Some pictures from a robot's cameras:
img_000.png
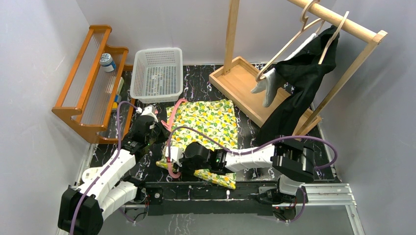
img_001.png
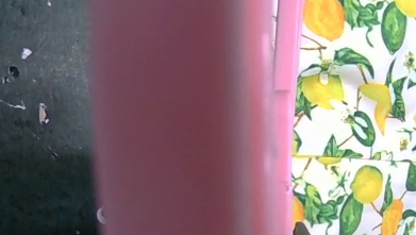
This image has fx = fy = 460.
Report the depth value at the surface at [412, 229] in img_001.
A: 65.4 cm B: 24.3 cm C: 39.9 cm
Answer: B
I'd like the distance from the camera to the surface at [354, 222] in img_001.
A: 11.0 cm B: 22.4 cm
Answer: B
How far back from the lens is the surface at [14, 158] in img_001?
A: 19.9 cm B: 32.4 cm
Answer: A
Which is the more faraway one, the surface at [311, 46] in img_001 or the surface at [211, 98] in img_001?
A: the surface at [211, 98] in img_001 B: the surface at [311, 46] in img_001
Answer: B
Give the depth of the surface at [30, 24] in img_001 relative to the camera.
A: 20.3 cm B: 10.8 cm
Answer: A
